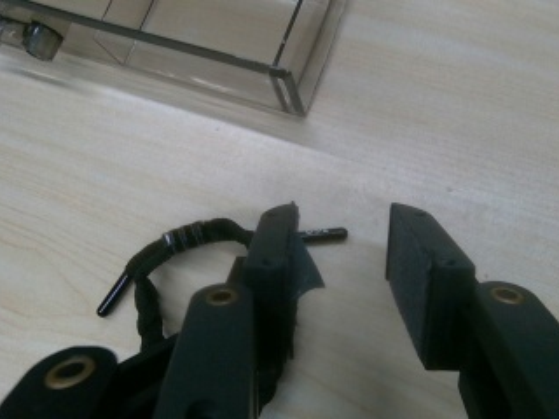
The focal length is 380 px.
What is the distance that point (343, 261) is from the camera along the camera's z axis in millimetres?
127

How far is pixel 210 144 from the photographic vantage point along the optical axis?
145 millimetres

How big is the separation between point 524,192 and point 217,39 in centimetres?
13.1

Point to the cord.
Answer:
(168, 250)

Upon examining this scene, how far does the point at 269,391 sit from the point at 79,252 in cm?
8.3

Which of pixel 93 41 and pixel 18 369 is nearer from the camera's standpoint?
pixel 18 369

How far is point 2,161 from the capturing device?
0.508ft

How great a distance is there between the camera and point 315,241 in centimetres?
13.0

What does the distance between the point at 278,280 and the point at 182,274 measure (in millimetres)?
69

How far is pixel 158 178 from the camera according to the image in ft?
0.472

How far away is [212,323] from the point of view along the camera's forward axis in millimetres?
64

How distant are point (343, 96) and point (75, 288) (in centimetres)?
11.9

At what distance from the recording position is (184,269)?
0.134 m

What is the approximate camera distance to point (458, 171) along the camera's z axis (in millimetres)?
130

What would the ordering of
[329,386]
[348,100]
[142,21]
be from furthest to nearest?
[142,21] → [348,100] → [329,386]

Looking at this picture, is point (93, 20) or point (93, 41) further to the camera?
point (93, 41)

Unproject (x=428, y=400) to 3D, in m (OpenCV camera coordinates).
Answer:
(0.046, 0.059, 0.113)

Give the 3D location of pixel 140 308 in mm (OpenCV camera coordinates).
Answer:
(-45, 33, 128)
